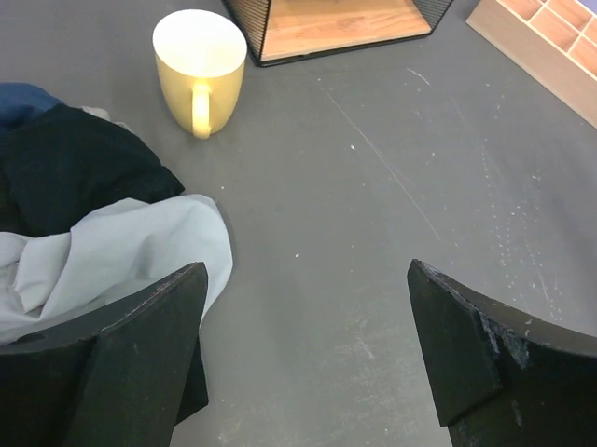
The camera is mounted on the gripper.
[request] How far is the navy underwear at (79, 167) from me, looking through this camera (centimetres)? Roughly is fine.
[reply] 28 centimetres
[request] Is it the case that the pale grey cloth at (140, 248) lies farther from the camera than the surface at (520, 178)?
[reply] nope
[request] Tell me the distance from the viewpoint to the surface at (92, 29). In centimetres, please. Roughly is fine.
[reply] 42 centimetres
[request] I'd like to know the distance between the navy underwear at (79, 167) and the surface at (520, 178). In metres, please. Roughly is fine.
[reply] 0.52 metres
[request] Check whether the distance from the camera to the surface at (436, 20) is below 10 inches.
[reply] nope
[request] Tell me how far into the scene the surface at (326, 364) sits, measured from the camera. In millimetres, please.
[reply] 346 millimetres
